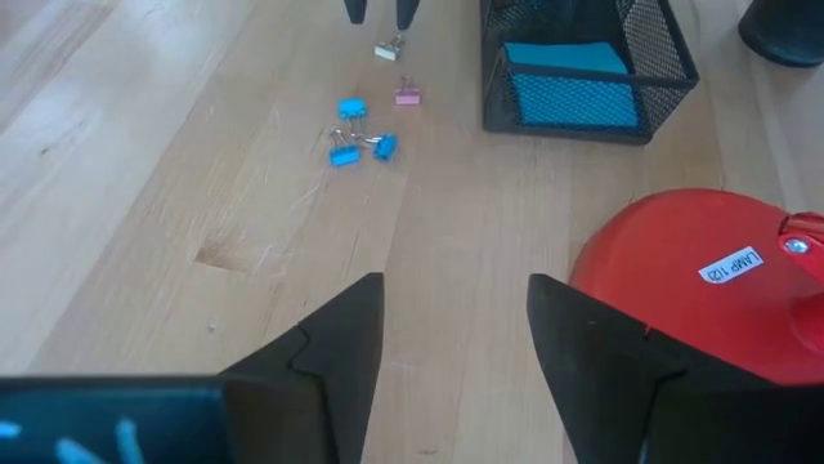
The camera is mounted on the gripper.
The end-effector-frame vertical offset from the gripper line to the clips seen at (346, 156) comes out to 1.1 centimeters up.
For alignment with the clips seen at (346, 156), the direction of travel is left.
The remaining forward travel before the fingers are even with the clips seen at (346, 156) is 14.7 centimeters.
